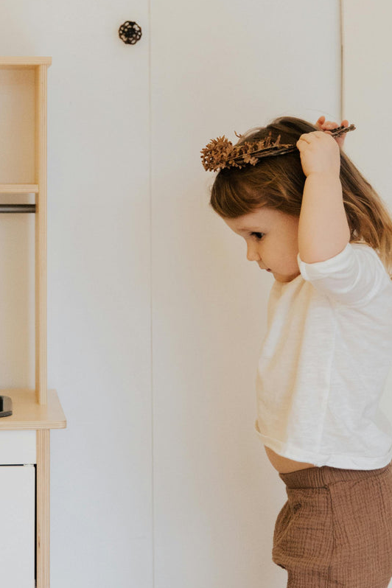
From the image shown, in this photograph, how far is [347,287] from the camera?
69.1 inches

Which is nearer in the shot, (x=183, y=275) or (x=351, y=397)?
(x=351, y=397)

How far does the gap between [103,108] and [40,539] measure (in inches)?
37.8

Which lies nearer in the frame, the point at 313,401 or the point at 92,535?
the point at 313,401

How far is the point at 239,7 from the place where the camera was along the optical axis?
2322mm

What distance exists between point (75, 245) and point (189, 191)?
291mm

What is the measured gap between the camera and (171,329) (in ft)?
7.68

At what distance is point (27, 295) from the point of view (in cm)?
229

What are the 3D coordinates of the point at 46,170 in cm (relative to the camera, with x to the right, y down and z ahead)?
(-31, -26, 210)

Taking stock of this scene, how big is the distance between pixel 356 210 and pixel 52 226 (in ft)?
2.45

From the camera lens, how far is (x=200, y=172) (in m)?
2.33

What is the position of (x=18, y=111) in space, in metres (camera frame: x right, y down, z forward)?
(-0.40, -0.42, 2.27)

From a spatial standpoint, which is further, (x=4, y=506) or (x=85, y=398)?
(x=85, y=398)

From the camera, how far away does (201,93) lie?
2.32 metres

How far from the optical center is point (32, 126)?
2.28 meters

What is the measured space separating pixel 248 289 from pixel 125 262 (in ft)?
0.96

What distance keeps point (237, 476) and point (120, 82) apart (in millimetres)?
948

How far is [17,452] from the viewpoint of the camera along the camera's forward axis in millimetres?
1939

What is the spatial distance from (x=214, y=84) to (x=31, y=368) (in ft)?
2.55

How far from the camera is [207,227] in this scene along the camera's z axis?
7.67ft

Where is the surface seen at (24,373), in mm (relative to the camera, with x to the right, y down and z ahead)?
(-392, 181, 2298)
